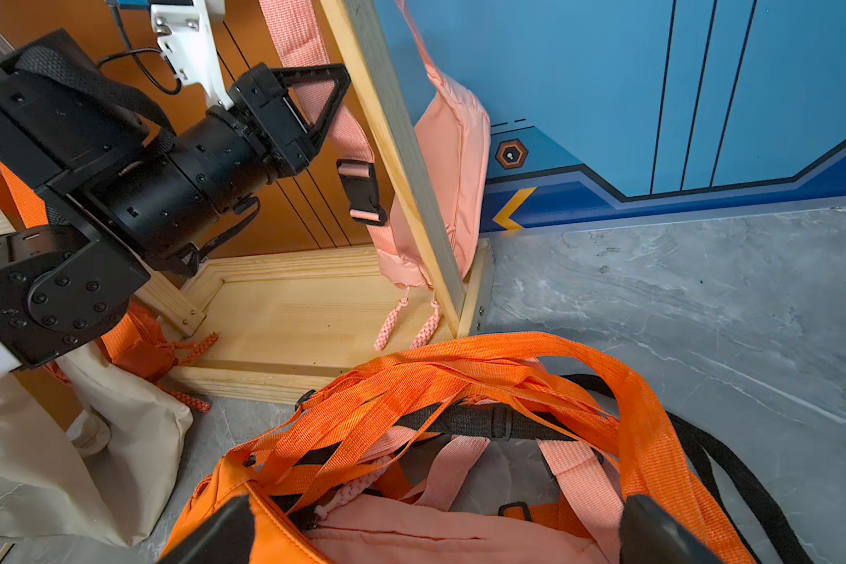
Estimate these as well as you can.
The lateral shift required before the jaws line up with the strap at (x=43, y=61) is 20.4 centimetres left.
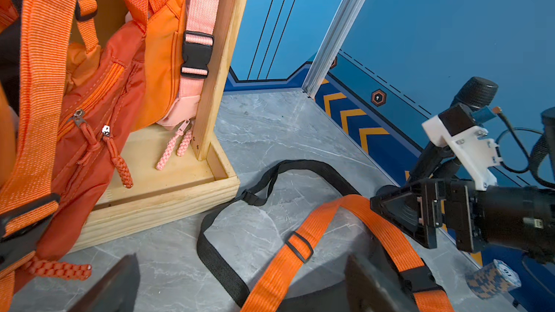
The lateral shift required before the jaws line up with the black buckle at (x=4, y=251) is 15.5 centimetres left.
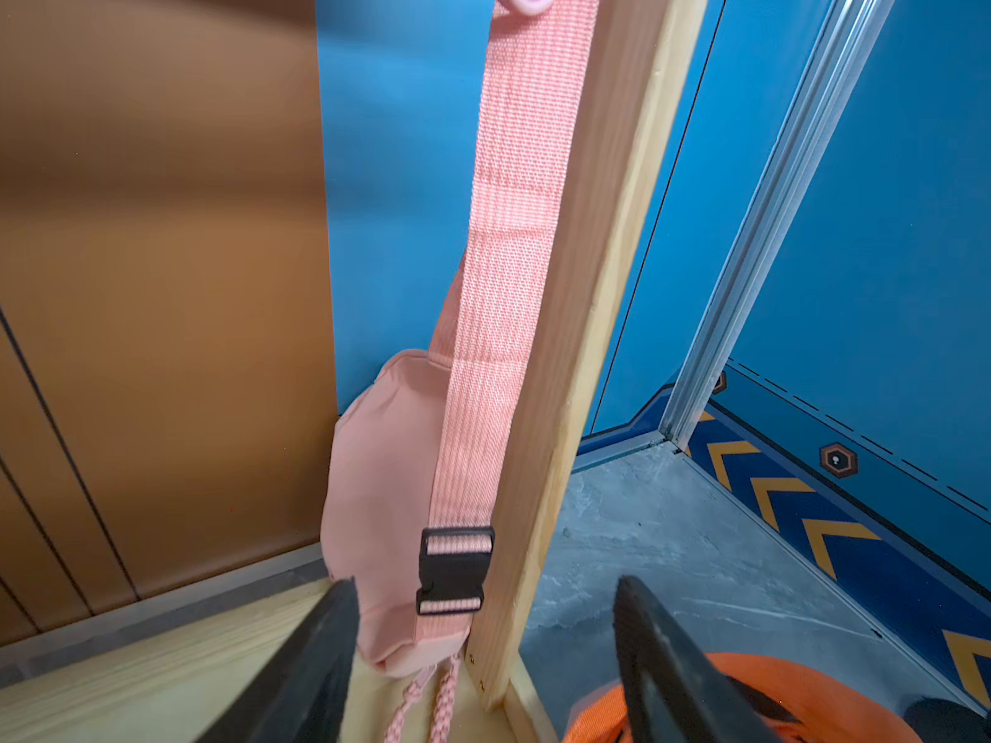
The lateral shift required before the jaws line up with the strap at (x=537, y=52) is 1.7 centimetres right.
